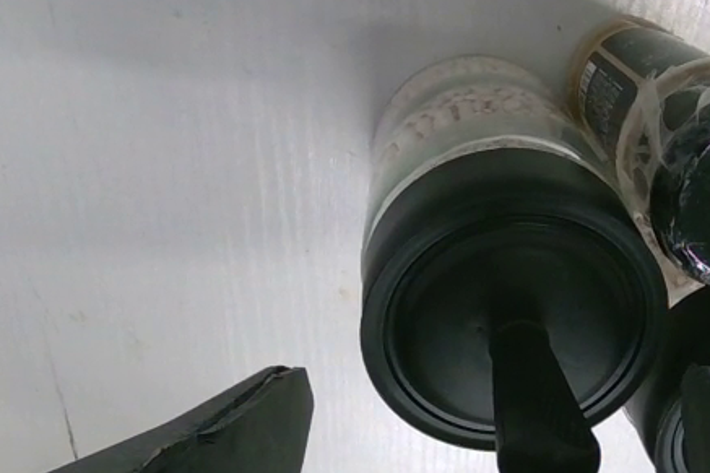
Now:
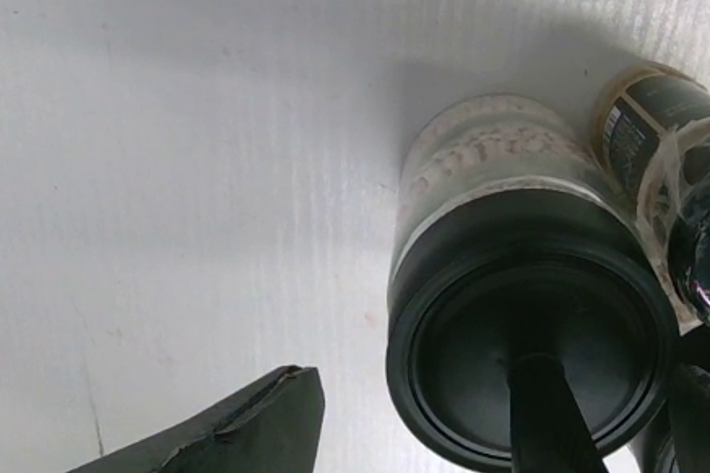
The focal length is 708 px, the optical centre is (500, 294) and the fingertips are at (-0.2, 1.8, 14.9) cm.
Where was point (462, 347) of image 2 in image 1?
[439, 317]
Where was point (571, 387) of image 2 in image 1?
[556, 355]
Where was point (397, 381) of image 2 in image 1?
[373, 354]
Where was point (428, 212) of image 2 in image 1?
[399, 177]
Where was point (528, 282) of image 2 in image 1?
[507, 245]
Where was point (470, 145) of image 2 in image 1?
[443, 107]
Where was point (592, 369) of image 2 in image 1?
[577, 335]
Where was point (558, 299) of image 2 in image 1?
[538, 262]
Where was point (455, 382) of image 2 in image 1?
[434, 354]
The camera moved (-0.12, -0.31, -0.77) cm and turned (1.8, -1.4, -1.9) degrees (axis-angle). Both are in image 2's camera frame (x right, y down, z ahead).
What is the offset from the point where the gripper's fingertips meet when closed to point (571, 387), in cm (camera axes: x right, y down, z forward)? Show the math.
Match in image 1: (556, 355)
Lens distortion: small
With the camera's turn undone = (556, 355) rotated by (-1.8, 1.4, 1.9) degrees = (571, 380)
Shift in y = 380 - 387 = -7 px, too small to triangulate
Estimated depth ≈ 13.6 cm
Right of the camera = (x - centre x) · depth / focal length = (571 - 500) · 13.6 / 708 = 1.4 cm
Down from the camera = (y - centre y) · depth / focal length = (387 - 294) · 13.6 / 708 = 1.8 cm
From the fingertips = (right, down, depth) - fingertips = (1.4, 1.8, 13.6) - (-0.2, 1.8, 14.9) = (1.6, 0.0, -1.3) cm
Would the fingertips close on that exact spot? maybe
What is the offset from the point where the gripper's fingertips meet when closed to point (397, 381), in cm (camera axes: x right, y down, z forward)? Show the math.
Match in image 1: (373, 354)
Lens distortion: small
With the camera's turn undone = (373, 354) rotated by (-1.8, 1.4, 1.9) degrees = (388, 372)
Shift in x = 388 - 397 = -9 px, too small to triangulate
Estimated depth ≈ 14.4 cm
Right of the camera = (x - centre x) · depth / focal length = (397 - 500) · 14.4 / 708 = -2.1 cm
Down from the camera = (y - centre y) · depth / focal length = (381 - 294) · 14.4 / 708 = 1.8 cm
From the fingertips = (right, down, depth) - fingertips = (-2.1, 1.8, 14.4) - (-0.2, 1.8, 14.9) = (-1.9, 0.0, -0.5) cm
Would the fingertips close on that exact spot? yes
